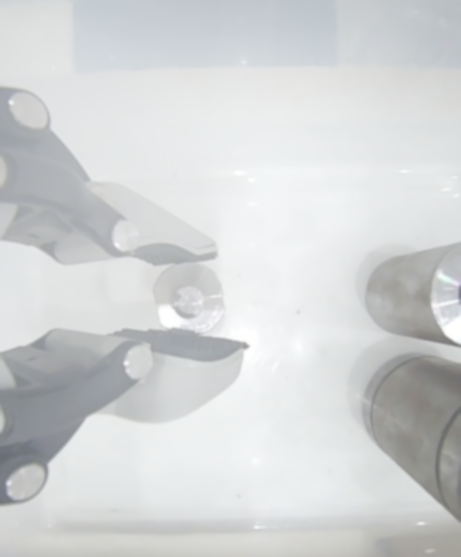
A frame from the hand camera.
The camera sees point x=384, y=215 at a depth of 16.7cm.
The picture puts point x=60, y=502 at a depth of 15.2cm.
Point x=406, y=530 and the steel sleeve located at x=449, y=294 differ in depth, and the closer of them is the steel sleeve located at x=449, y=294.
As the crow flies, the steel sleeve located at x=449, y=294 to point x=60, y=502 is 19.2cm.
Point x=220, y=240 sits 16.4cm from the camera.
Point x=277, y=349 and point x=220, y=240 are 5.8cm apart.
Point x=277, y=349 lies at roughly 16.1cm from the camera.
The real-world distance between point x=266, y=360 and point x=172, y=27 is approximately 16.7cm.
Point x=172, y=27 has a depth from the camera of 17.2cm.
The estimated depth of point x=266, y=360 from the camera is 16.0cm.
